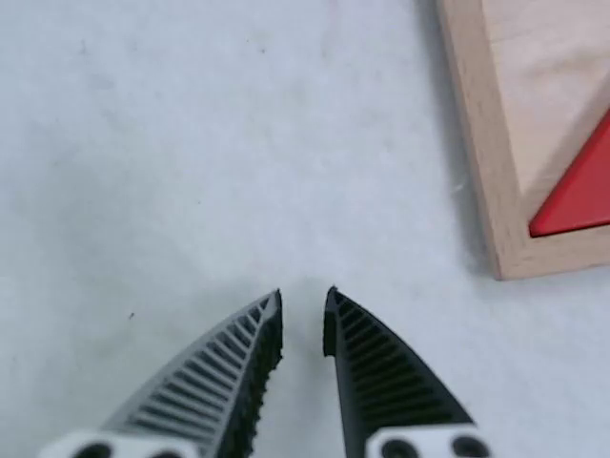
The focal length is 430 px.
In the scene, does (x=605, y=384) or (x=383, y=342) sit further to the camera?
(x=605, y=384)

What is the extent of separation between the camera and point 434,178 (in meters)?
0.16

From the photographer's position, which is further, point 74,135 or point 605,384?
point 74,135

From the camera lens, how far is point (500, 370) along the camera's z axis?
15.3 centimetres

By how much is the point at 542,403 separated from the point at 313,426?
8.1 centimetres

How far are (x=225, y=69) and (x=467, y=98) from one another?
8.9 cm

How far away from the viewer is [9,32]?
18.4 centimetres

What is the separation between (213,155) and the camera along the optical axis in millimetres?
165

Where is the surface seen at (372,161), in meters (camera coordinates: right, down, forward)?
(0.025, -0.024, 0.159)

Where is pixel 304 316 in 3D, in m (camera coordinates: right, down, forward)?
(0.000, 0.033, 0.161)

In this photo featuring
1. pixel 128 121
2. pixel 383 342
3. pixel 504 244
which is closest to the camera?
pixel 383 342

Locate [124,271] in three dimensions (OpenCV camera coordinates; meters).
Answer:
(-0.072, 0.017, 0.172)

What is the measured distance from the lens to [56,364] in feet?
0.58

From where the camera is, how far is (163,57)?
0.555 feet

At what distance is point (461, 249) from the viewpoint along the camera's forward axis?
0.15 metres

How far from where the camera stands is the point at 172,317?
0.542 feet

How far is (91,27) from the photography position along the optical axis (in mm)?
176

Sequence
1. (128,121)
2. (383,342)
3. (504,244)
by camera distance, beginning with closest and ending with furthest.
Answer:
(383,342) → (504,244) → (128,121)

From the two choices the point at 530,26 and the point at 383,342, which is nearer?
the point at 383,342

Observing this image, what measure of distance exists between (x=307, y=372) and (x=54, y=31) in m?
0.17

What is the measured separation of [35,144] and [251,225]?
0.10m

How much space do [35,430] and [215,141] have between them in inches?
5.41

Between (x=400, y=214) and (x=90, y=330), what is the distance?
131mm
